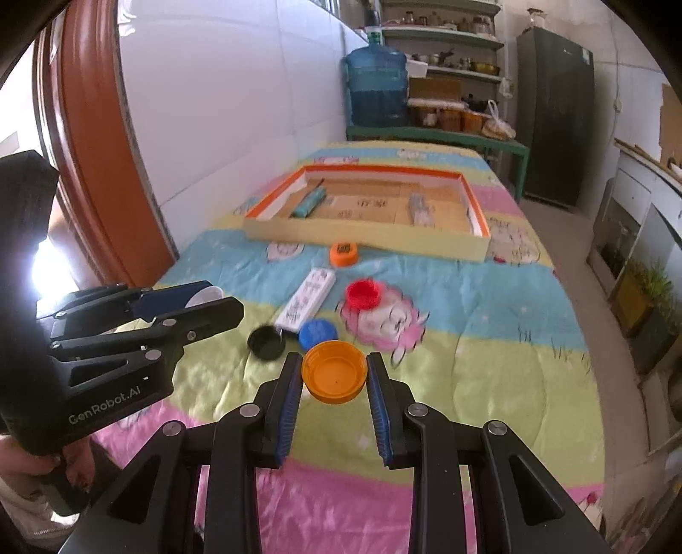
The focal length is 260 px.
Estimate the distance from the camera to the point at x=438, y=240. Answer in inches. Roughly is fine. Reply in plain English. I'd say 10 inches.
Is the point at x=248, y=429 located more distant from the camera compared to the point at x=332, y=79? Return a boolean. False
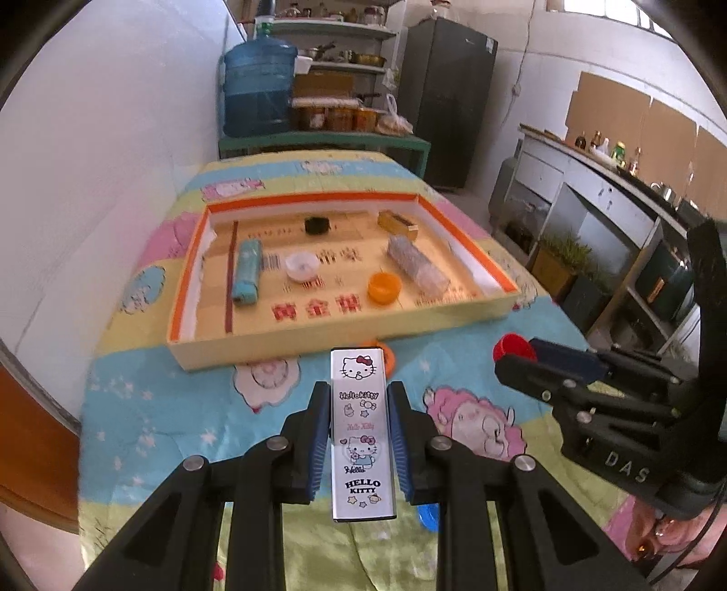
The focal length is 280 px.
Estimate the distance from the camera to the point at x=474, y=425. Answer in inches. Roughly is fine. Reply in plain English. I'd say 7 inches.
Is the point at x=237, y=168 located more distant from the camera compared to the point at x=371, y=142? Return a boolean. False
